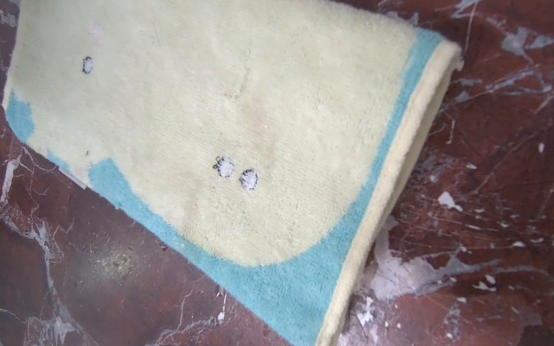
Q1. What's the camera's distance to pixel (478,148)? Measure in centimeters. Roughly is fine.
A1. 13

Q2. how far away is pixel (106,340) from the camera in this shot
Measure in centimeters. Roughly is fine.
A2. 23

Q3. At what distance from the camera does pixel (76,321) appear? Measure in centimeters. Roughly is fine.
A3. 25

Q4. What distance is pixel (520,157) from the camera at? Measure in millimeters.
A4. 121

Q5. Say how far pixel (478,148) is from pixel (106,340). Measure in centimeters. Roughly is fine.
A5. 24

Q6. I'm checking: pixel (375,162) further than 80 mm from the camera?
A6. yes

